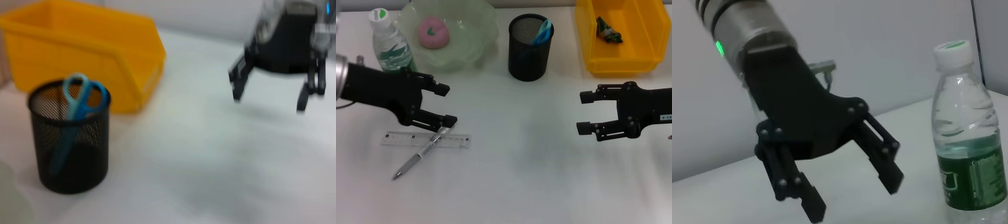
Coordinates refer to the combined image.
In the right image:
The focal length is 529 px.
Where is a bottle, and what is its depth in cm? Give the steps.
Location: (969, 153)
Edges: (934, 141), (1000, 133)
Size in pixels = √((1000 - 934)² + (141 - 133)²) = 66 px
Actual size ≈ 6.0 cm
Depth = focal length × actual size / size in pixels = 529 × 6.0 / 66 = 48.1 cm
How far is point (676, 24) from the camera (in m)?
0.804
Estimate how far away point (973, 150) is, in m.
0.477
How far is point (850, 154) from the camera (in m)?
0.795
